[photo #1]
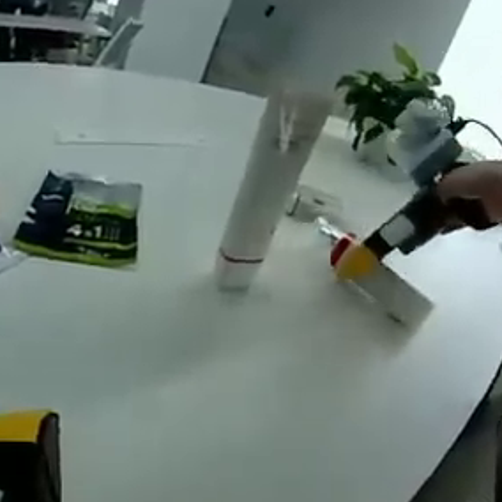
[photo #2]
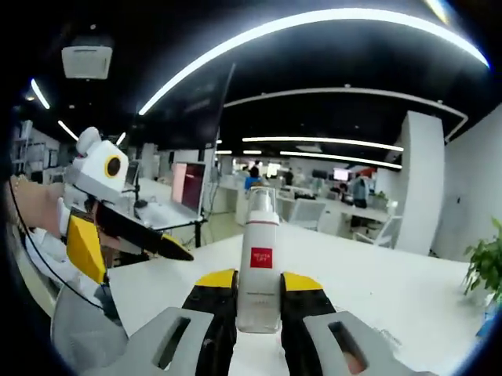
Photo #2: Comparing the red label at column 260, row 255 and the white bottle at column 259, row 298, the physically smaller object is the red label.
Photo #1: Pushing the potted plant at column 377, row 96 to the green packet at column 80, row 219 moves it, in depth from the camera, closer
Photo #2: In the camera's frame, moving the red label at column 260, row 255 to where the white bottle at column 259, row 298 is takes 0.1 cm to the left, 2.3 cm down and 1.8 cm back.
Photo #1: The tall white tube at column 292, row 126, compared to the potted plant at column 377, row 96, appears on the left side in the image.
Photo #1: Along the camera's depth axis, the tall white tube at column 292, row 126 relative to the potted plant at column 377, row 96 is closer.
